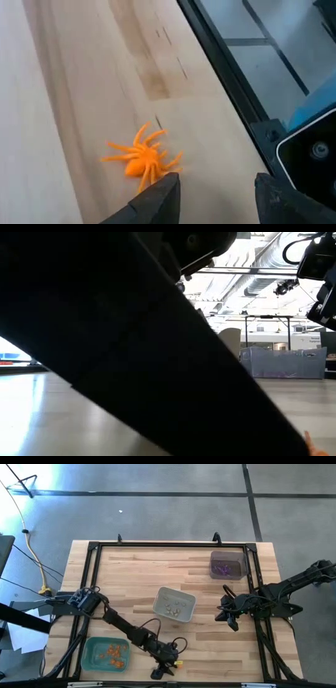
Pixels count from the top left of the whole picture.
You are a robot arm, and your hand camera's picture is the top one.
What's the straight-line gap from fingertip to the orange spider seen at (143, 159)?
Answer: approx. 35 mm
